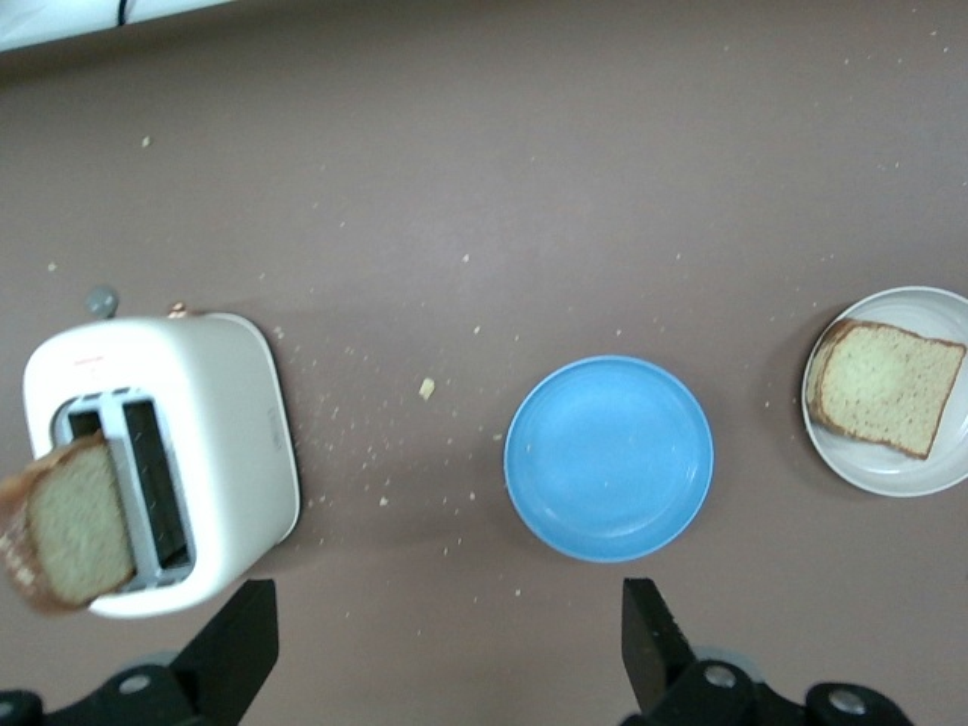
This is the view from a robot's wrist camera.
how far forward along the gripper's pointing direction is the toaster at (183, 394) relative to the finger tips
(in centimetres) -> 26 cm.
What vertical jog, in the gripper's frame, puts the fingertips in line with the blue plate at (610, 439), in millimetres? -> Down: 41 mm.
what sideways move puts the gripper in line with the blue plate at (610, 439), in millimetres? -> Right: 128 mm.
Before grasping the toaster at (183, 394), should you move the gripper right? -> No.
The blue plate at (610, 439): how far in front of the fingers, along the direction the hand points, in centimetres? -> 40 cm.
